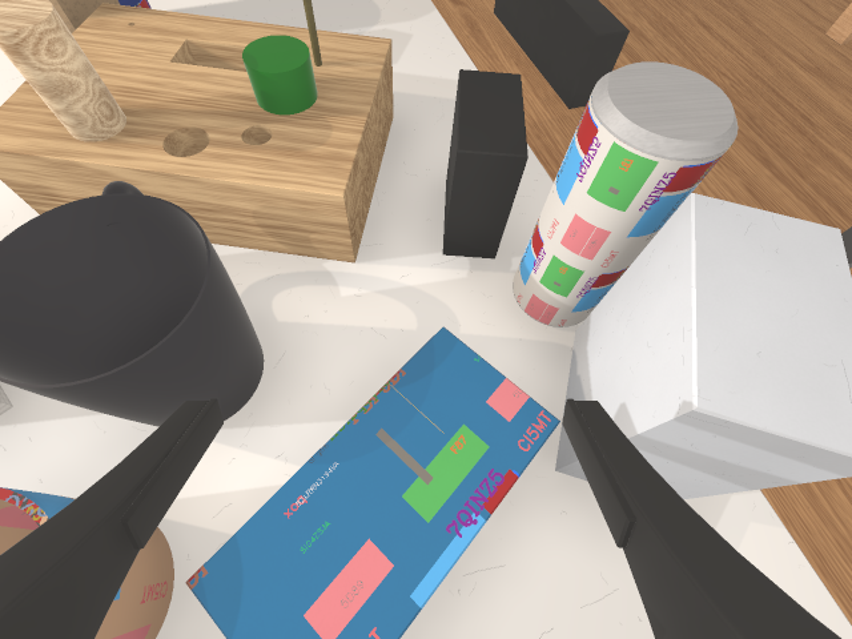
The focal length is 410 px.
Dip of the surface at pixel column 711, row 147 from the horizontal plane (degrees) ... 45 degrees
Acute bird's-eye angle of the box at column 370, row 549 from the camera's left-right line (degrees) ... 48 degrees
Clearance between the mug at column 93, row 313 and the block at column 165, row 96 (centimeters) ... 1.6 centimetres
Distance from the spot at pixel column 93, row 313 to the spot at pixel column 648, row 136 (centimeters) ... 24.8 centimetres
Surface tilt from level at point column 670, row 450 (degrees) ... 90 degrees
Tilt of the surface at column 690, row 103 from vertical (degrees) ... 90 degrees
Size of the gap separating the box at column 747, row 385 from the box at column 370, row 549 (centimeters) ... 1.6 centimetres
